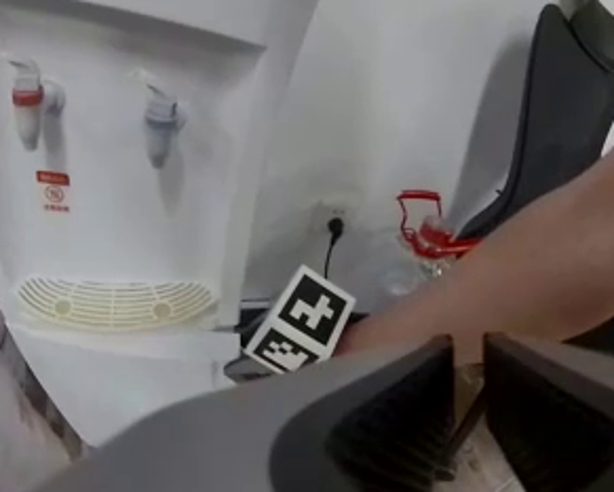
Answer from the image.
What distance is the spot at (171, 142) from the camera at? Roughly is fine. Don't use digits.
=> Eleven inches.
For the log: distance between the spot at (300, 305) and the spot at (171, 142)? Roughly is fine. Don't use digits.
=> Seven inches.
The spot at (300, 305) is how far from the camera? Roughly is fine. Don't use digits.
=> Thirteen inches.
Is the separation between the spot at (161, 153) and the camera under 5 inches?
=> No.
Is the spot at (505, 140) more distant from the camera than 53 inches?
=> No.
Q: distance between the spot at (431, 159) and the spot at (161, 153)? Roughly is fine. Don't use digits.
=> Twenty-three inches.
